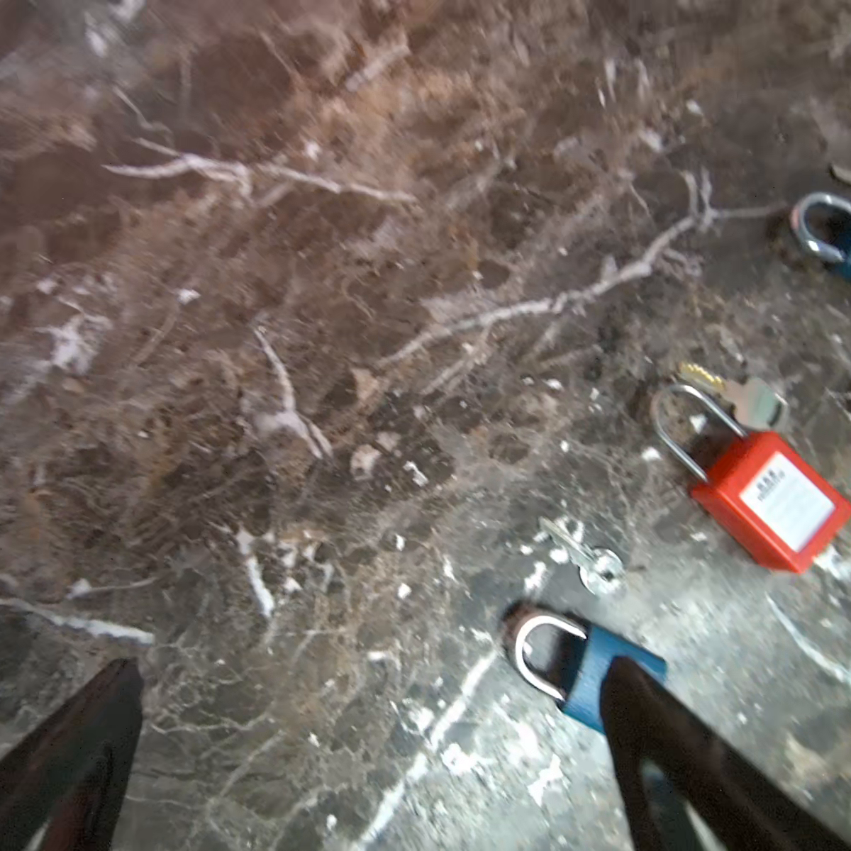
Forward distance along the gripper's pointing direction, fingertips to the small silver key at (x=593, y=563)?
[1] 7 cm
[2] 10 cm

2

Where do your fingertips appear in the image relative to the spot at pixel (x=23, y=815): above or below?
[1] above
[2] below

1

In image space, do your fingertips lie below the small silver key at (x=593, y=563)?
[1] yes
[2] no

1

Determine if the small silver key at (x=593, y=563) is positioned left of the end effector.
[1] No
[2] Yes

1

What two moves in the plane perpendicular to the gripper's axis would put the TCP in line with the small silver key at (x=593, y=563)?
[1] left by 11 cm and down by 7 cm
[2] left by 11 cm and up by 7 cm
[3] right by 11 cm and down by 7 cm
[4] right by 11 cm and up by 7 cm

3

